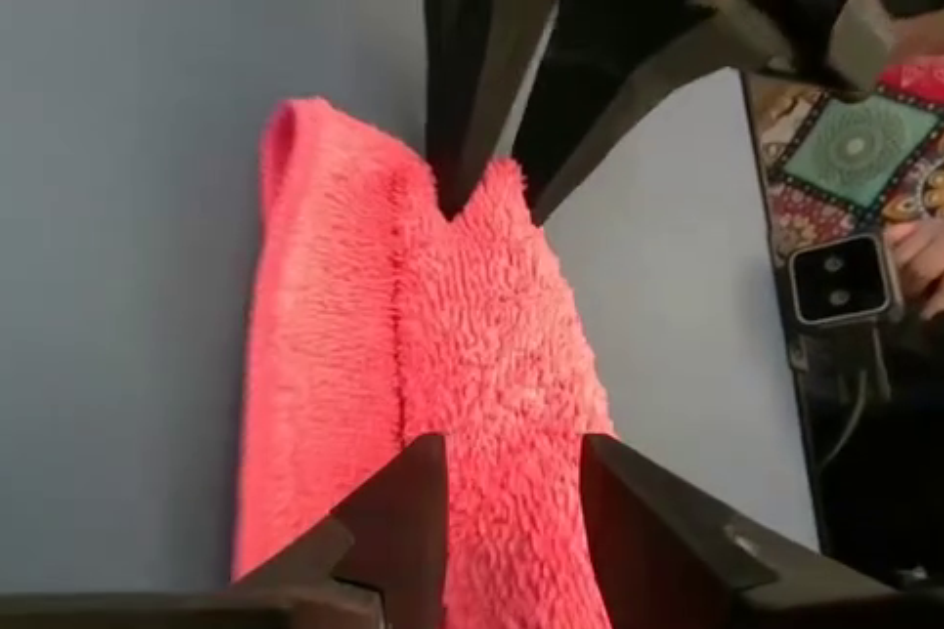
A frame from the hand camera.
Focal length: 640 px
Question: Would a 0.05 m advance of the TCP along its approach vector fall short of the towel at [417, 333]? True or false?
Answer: false

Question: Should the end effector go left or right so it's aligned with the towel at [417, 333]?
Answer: left

